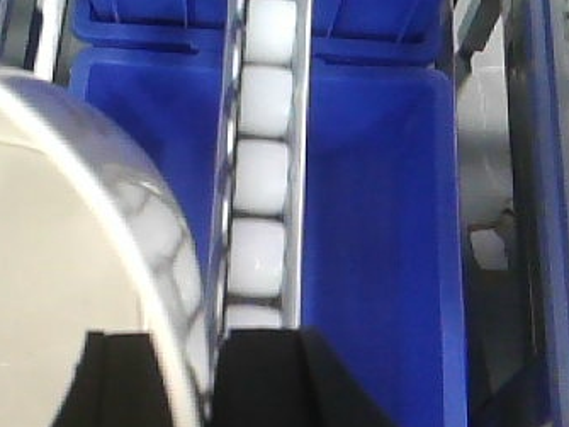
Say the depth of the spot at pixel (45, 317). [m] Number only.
0.172
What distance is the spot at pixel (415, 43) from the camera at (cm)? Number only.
78.8
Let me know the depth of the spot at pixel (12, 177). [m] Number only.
0.168
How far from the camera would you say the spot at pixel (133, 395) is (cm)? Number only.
9.6
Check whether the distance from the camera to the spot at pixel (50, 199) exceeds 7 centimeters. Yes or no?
yes
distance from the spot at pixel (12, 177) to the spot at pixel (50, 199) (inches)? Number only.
0.3
